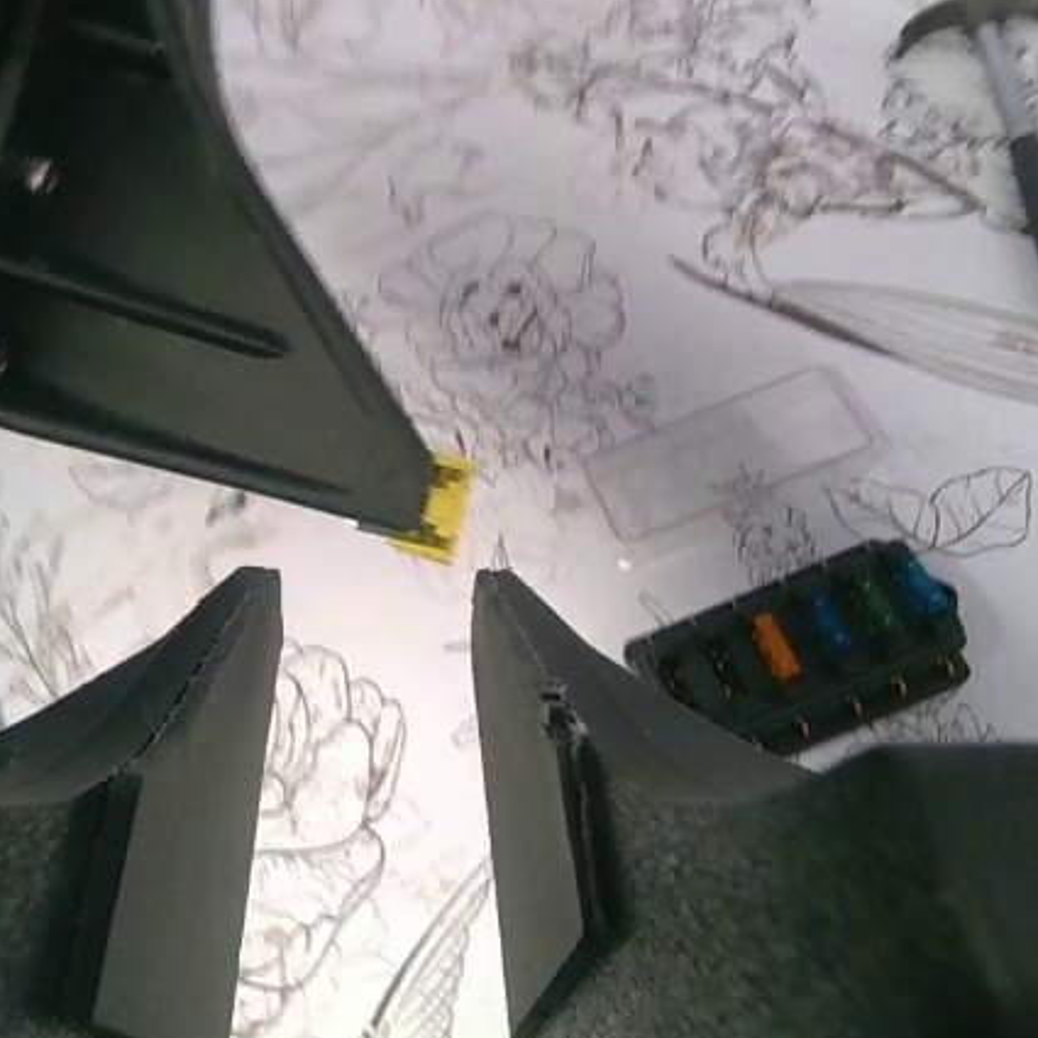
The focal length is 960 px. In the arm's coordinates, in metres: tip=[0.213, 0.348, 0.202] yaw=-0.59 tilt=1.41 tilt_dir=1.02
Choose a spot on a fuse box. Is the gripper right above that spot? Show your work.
Fuse box: pixel (807, 638)
Going straight down, the gripper lands at: (508, 821)
Gap right in the picture ≈ 0.097 m
Gap up in the picture ≈ 0.043 m
Picture right, in the arm's axes = (cos(yaw), sin(yaw)) = (cos(-0.59), sin(-0.59)) = (0.831, -0.556)
Picture up, in the arm's axes = (-sin(yaw), cos(yaw)) = (0.556, 0.831)
Move = gap right · picture right + gap up · picture up = 0.097 · (0.831, -0.556) + 0.043 · (0.556, 0.831) = (0.105, -0.018) m
New position = tip + move = (0.213, 0.348) + (0.105, -0.018) = (0.318, 0.330) m
Length of the move = √(0.105² + (-0.018)²) = 0.107 m
Lined up (within 0.02 m)? 0.107 ≥ 0.02, so no
